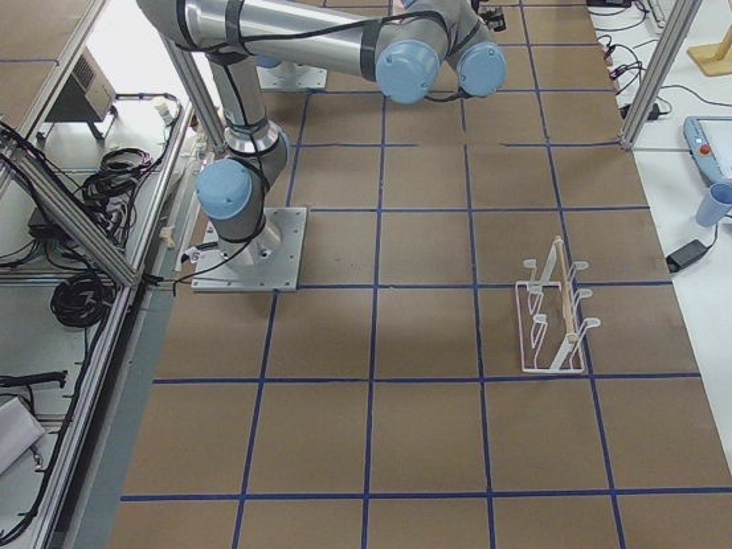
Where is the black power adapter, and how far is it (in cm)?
(690, 252), 129.1 cm
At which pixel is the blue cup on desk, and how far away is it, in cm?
(720, 197), 130.3 cm
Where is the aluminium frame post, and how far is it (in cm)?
(681, 25), 110.3 cm
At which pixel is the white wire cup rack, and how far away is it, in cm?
(552, 330), 111.3 cm
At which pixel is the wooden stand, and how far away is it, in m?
(712, 58), 1.714 m
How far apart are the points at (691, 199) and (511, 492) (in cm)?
101.3
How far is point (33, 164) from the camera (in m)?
1.466
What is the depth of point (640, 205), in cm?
130.0
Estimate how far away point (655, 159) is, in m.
1.492
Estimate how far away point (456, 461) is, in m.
0.974
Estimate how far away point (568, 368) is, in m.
1.063
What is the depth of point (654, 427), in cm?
100.3
